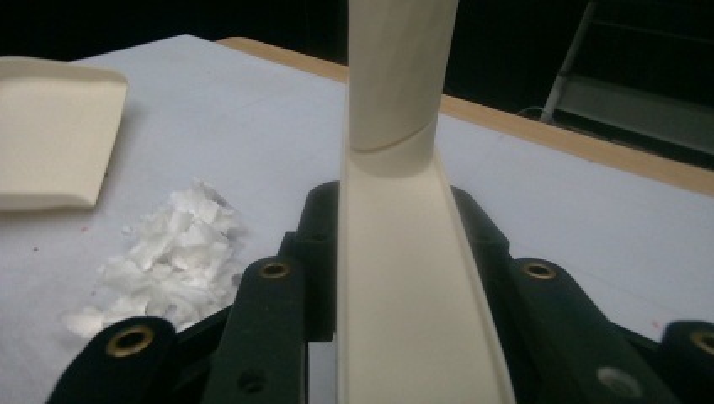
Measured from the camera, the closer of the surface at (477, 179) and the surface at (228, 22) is the surface at (477, 179).
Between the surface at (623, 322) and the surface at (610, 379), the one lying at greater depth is the surface at (623, 322).
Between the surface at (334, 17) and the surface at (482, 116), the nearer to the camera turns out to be the surface at (482, 116).
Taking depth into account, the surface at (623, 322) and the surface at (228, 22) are one hundred thirty-five centimetres apart.
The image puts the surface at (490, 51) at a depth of one hundred fifty-nine centimetres.
